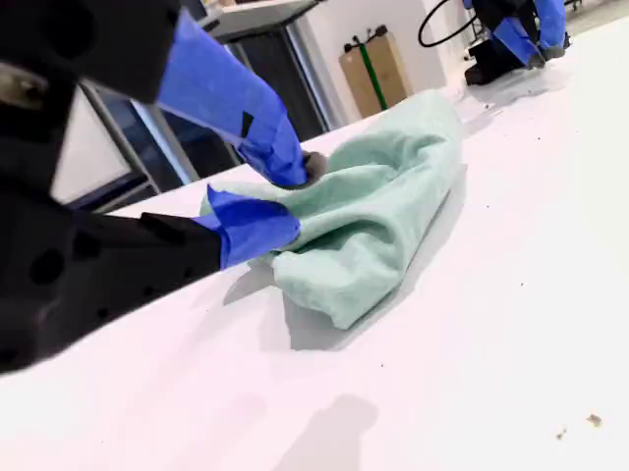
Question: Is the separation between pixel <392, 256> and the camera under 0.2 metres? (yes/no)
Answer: Yes

